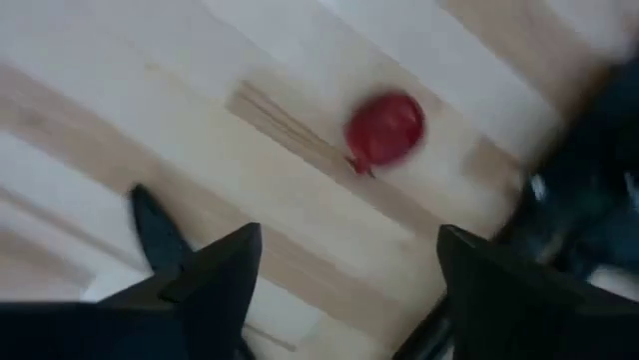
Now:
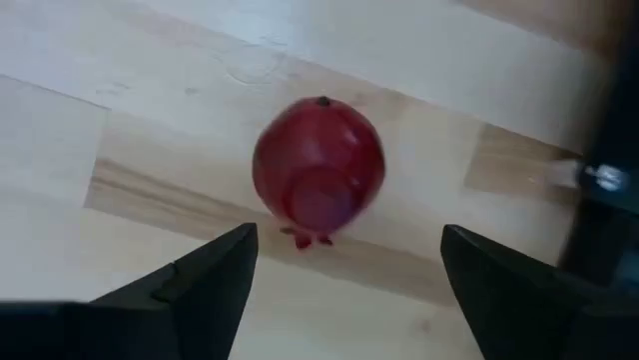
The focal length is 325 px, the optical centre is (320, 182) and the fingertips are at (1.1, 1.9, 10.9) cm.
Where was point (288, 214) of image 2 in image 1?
[363, 149]
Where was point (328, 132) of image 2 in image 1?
[403, 111]
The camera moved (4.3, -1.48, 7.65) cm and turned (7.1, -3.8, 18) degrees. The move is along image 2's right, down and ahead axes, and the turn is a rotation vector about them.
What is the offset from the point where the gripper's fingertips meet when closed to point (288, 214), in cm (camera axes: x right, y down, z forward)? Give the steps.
In image 1: (363, 149)
Lens distortion: small
Without the rotation = (363, 149) rotated by (-7.1, 3.8, -18) degrees = (378, 174)
Parallax in x = 378 - 288 = 90 px
Pixels from centre = 378 - 320 = 58 px
Depth = (focal length × move right - pixels from centre × move ahead) / parallax = (325 × 4.3 - 58 × 7.65) / 90 = (1397.5 - 443.7) / 90 = 953.8 / 90 = 10.6 cm
Right of the camera = (x - centre x) × depth / focal length = (288 - 320) × 10.6 / 325 = -1.0 cm
Down from the camera = (y - centre y) × depth / focal length = (214 - 182) × 10.6 / 325 = 1.0 cm
From the fingertips = (right, down, depth) - fingertips = (-1.0, 1.0, 10.6) - (1.1, 1.9, 10.9) = (-2.1, -0.9, -0.3) cm
Between the fingers? maybe
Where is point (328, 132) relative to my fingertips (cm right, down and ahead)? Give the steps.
In image 1: (403, 111)
Lens distortion: small
Without the rotation = (403, 111) rotated by (-7.1, 3.8, -18) degrees = (404, 126)
Parallax in x = 404 - 328 = 76 px
Pixels from centre = 404 - 320 = 84 px
Depth = (focal length × move right - pixels from centre × move ahead) / parallax = (325 × 4.3 - 84 × 7.65) / 76 = (1397.5 - 642.6) / 76 = 754.9 / 76 = 9.9 cm
Right of the camera = (x - centre x) × depth / focal length = (328 - 320) × 9.9 / 325 = 0.2 cm
Down from the camera = (y - centre y) × depth / focal length = (132 - 182) × 9.9 / 325 = -1.5 cm
From the fingertips = (right, down, depth) - fingertips = (0.2, -1.5, 9.9) - (1.1, 1.9, 10.9) = (-0.9, -3.4, -1.0) cm
Between the fingers? no
